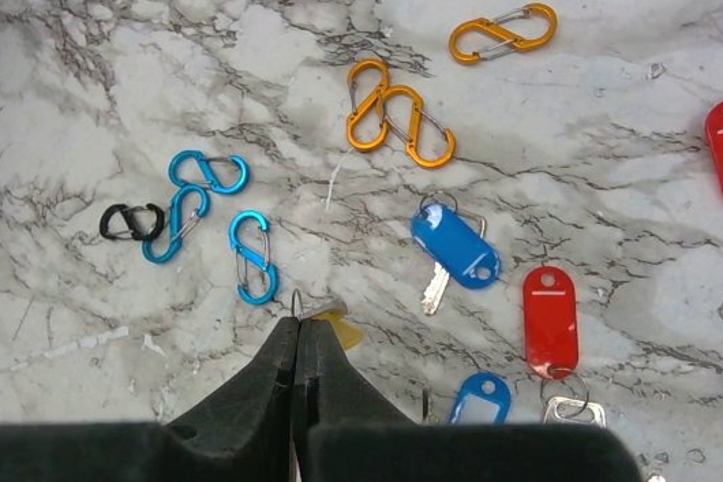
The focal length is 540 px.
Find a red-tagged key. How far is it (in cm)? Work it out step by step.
Position in the image: (547, 290)
Endpoints: (548, 266), (553, 378)
Size in pixels = sqrt((553 - 548)**2 + (378 - 266)**2) = 112 px
Actual size ~ 4.8 cm
Distance = focal length * actual size / size in pixels = 540 * 4.8 / 112 = 23.1 cm
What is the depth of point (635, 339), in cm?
22.3
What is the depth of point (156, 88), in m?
0.336
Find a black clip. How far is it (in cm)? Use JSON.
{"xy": [131, 232], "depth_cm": 31.3}
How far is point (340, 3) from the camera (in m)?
0.303
